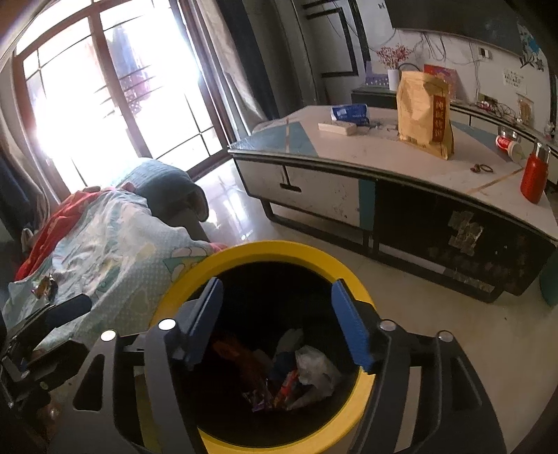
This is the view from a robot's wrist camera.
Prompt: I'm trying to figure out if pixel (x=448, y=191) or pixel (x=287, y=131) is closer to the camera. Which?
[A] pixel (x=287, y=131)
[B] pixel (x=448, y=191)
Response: B

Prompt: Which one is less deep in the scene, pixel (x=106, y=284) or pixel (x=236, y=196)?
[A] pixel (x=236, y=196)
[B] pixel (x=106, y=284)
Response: B

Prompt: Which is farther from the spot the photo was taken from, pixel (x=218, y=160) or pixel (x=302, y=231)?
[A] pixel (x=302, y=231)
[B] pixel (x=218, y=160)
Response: B

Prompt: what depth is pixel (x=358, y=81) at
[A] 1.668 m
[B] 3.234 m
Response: A

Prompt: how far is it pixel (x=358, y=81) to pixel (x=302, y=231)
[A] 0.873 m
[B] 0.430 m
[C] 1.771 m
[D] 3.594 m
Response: C

